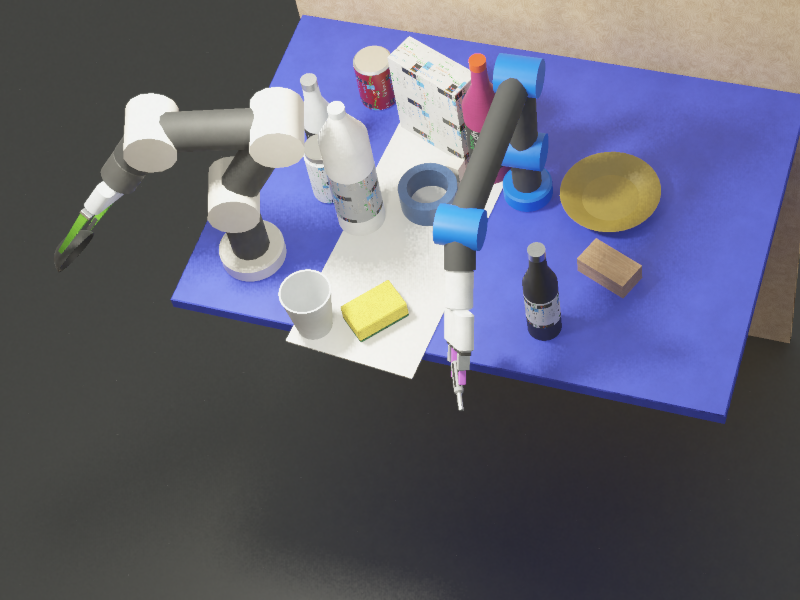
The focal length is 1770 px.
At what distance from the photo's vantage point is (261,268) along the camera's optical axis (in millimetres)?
3191

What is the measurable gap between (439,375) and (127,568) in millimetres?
825

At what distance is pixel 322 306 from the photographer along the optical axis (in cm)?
303.9

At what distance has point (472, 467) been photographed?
12.907 ft

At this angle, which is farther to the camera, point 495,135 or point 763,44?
point 763,44

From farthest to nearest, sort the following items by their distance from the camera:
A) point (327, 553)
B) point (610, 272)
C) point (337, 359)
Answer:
point (337, 359)
point (327, 553)
point (610, 272)

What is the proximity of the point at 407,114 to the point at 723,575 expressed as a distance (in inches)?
47.44

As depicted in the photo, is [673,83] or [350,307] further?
[673,83]

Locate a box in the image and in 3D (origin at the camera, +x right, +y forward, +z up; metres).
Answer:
[430,96], at (0.055, 3.203, 0.367)

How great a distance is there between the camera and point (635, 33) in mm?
3314

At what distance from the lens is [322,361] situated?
4140 millimetres

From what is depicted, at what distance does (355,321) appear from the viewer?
3.092 meters

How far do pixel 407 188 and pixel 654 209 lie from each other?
44.8 centimetres

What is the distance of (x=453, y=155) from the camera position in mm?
3308

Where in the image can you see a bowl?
(72, 249)

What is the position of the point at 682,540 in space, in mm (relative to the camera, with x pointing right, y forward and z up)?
(600, 3772, -511)

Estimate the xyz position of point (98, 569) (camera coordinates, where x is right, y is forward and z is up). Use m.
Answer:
(-0.664, 3.911, -0.594)

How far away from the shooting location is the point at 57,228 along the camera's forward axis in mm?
4463

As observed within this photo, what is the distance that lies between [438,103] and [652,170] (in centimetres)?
40.6
